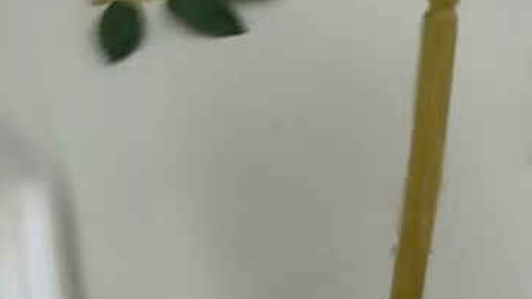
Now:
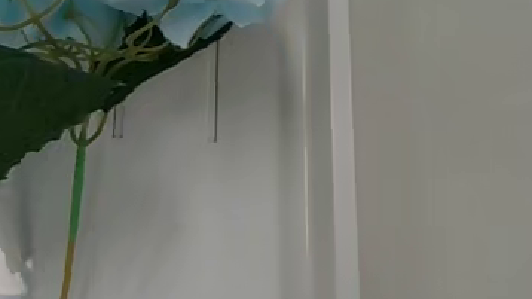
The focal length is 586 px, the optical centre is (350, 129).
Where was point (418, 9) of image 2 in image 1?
[161, 205]
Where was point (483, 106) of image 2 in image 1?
[251, 291]
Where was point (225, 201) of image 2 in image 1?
out of view
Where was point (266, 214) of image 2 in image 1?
out of view
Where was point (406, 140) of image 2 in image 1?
out of view
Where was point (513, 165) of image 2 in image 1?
out of view
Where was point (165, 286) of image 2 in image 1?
out of view
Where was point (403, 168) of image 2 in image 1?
out of view
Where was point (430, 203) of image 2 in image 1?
out of view
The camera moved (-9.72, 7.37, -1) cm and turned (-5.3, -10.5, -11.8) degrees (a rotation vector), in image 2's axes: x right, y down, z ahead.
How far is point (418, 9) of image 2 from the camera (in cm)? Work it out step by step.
Match in image 1: (161, 205)
Lens distortion: small
With the camera's turn undone = (161, 205) rotated by (5.3, 10.5, 11.8) degrees = (269, 121)
Shift in x = 269 - 418 = -149 px
Pixels from centre = 269 - 350 = -81 px
Depth = (focal length * move right - pixels from centre * move ahead) / shift = (586 * (-9.72) - (-81) * (-1)) / (-149) = (-5695.92 - 81) / (-149) = -5776.92 / (-149) = 38.8 cm
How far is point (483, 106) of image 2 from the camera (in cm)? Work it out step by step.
Match in image 1: (251, 291)
Lens distortion: small
With the camera's turn undone = (251, 291) rotated by (5.3, 10.5, 11.8) degrees = (335, 220)
Shift in x = 335 - 483 = -148 px
Pixels from centre = 335 - 350 = -15 px
Depth = (focal length * move right - pixels from centre * move ahead) / shift = (586 * (-9.72) - (-15) * (-1)) / (-148) = (-5695.92 - 15) / (-148) = -5710.92 / (-148) = 38.6 cm
